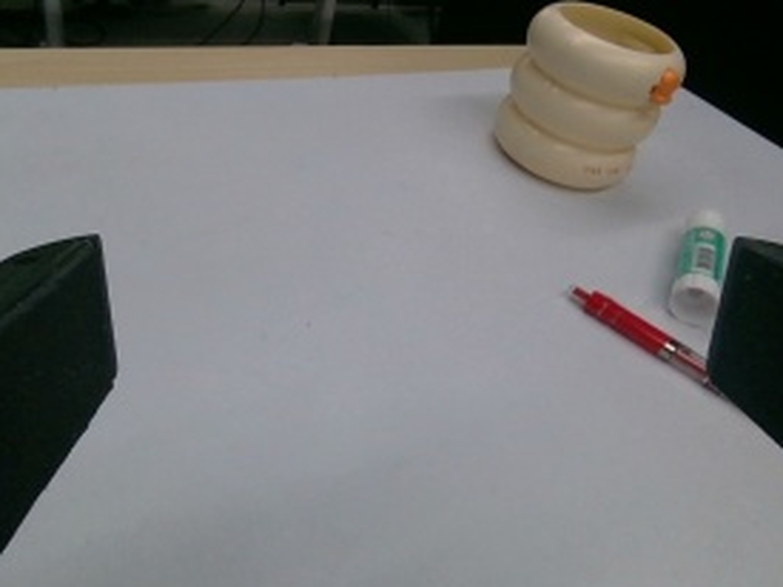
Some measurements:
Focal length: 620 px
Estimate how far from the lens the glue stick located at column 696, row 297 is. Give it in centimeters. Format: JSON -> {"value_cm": 33.1}
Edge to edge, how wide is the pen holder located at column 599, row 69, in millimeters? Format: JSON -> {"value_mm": 97}
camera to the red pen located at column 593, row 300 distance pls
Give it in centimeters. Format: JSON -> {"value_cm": 32.6}
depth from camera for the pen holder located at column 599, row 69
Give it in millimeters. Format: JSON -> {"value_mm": 371}
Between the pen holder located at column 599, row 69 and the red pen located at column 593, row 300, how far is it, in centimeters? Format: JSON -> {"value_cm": 14.4}
